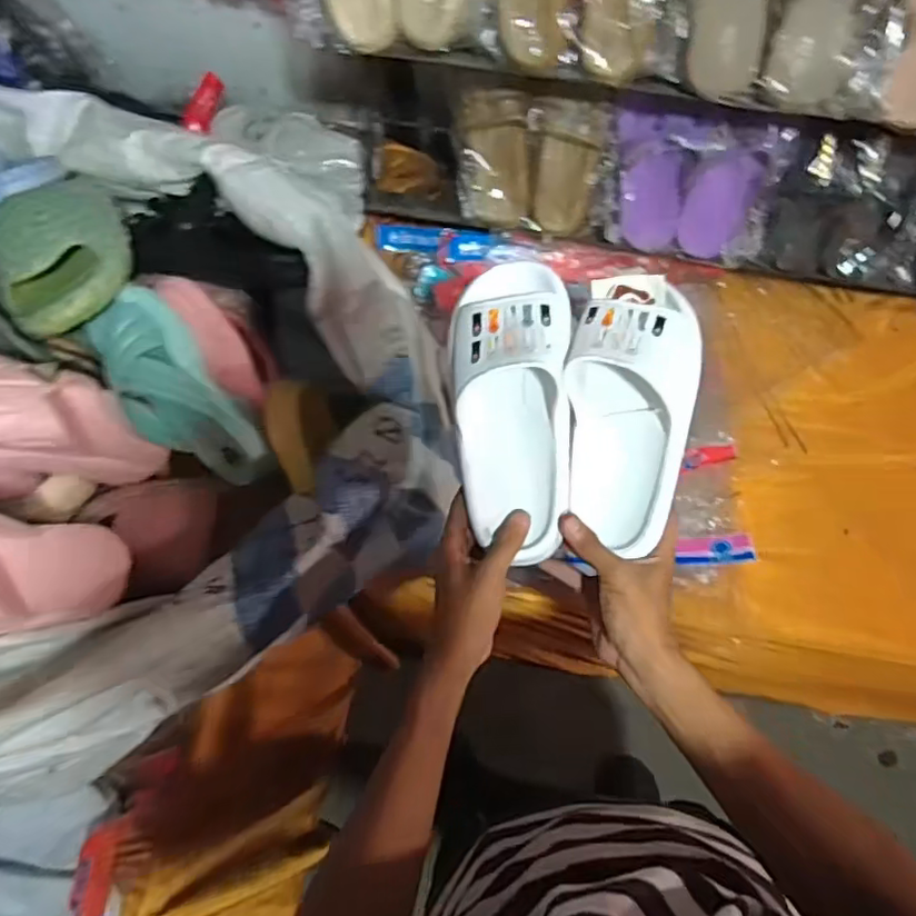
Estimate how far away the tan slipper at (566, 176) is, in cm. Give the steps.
Opposite edges: (576, 100), (561, 238)
Real size across the line of sight ≈ 18.1 cm
Apparent size = √((576 - 561)² + (238 - 100)²) = 139 px
Focal length ≈ 660 px
Distance from the camera = focal length × real size / apparent size = 660 × 18.1 / 139 = 85.9 cm
